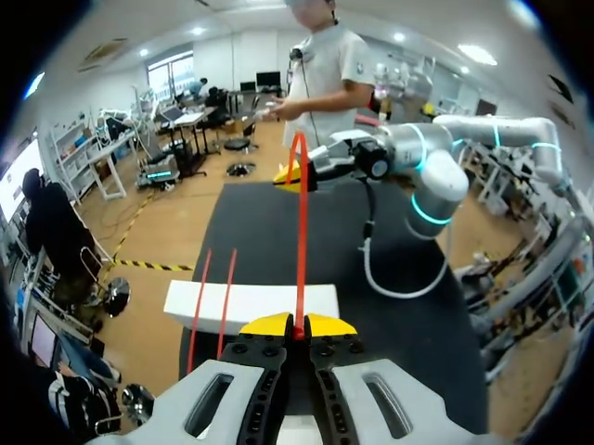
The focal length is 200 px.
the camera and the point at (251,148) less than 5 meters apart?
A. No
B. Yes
B

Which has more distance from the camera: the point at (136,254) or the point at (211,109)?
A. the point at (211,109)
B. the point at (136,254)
A

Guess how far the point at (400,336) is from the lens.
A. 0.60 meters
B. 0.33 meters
B

